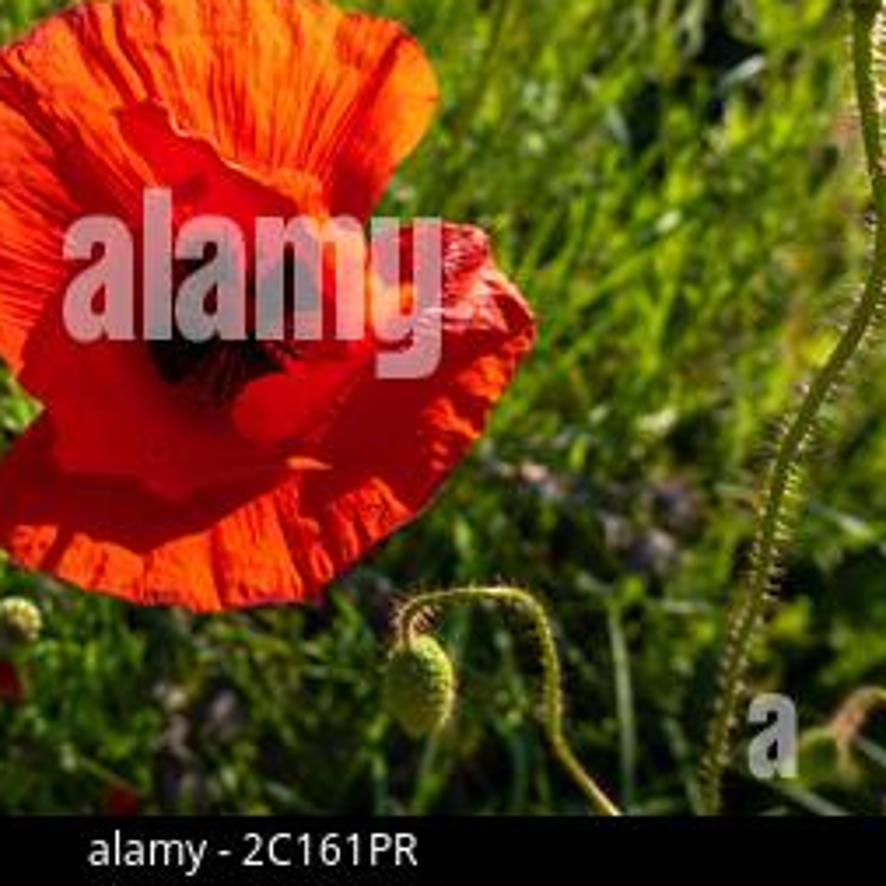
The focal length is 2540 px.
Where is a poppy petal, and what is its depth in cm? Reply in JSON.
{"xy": [288, 499], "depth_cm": 30.4}
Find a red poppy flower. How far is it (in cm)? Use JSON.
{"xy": [218, 404], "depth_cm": 32.4}
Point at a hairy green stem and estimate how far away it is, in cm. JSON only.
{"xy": [807, 407], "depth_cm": 29.4}
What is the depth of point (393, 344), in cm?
31.2
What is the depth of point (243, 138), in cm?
32.6
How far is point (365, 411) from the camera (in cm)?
31.0
